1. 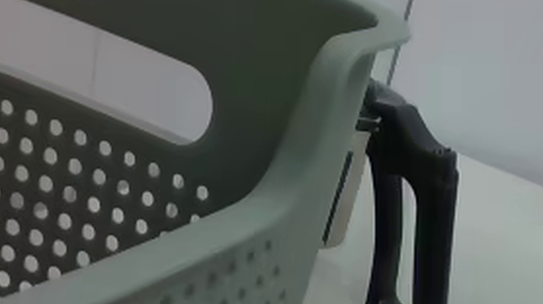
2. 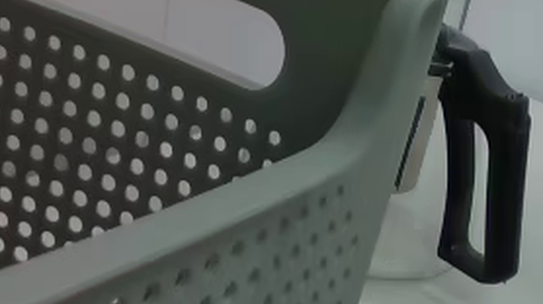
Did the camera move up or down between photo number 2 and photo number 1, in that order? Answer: up
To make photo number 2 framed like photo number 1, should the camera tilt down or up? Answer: up
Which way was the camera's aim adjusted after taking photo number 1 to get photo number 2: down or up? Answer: down
